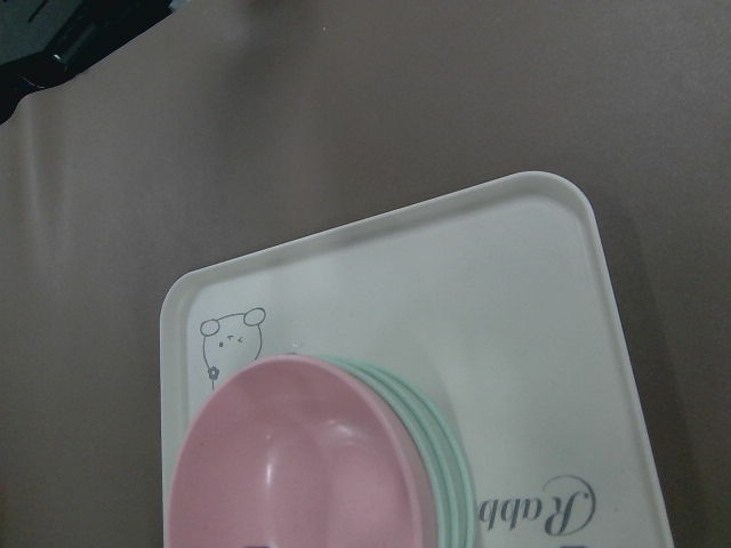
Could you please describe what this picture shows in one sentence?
A pink bowl is stacked on light green dishware on a white tray with rounded corners, which rests on a plain brownish-grey surface.
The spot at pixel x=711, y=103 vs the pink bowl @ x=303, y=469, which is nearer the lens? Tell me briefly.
It's the spot at pixel x=711, y=103.
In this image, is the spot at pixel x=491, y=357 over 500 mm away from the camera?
No.
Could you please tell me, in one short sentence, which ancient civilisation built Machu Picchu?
Machu Picchu was built by the Inca.
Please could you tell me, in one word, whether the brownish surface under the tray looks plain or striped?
Plain
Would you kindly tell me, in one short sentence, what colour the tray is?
The tray is white.
